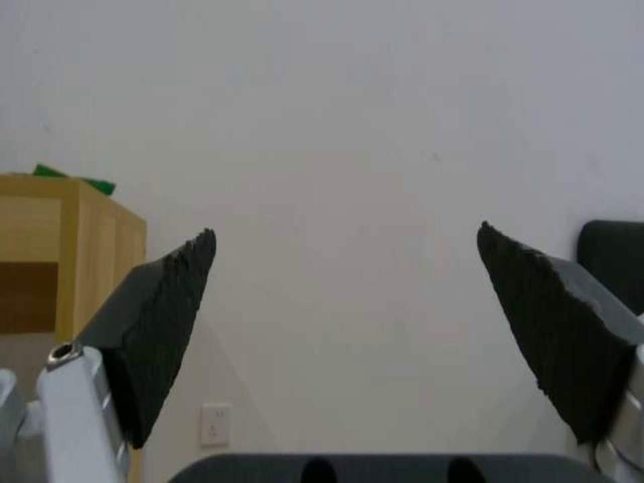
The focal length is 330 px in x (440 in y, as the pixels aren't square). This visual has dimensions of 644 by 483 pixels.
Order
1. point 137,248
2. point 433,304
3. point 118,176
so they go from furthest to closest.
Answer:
point 433,304 → point 118,176 → point 137,248

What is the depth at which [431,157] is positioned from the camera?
45.08 inches

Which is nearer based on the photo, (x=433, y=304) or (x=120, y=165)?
(x=120, y=165)

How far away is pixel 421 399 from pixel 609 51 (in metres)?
1.299

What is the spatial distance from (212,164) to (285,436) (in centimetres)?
67.8

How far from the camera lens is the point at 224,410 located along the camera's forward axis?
995mm

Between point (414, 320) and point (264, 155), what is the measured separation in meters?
0.652

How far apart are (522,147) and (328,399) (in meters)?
0.998

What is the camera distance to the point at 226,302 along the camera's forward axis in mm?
1003

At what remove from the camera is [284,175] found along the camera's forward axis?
1.039 meters

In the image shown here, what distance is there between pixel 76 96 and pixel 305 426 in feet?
3.282

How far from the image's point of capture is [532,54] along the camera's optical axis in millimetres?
1236

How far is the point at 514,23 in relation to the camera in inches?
47.97

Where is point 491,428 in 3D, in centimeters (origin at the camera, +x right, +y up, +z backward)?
(59.0, -49.4, -114.7)

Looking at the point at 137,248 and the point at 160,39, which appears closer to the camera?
the point at 137,248

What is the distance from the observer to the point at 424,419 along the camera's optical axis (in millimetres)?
1111

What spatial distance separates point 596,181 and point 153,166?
1.626 metres

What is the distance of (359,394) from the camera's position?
1077 millimetres

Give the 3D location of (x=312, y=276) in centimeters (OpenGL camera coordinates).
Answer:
(-4.0, -8.2, -105.8)

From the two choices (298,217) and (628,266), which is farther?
(628,266)

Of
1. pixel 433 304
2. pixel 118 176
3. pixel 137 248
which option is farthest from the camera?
pixel 433 304

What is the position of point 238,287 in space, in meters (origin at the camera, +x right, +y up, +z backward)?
(-0.267, -0.104, -1.010)

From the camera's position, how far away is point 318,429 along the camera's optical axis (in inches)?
41.26
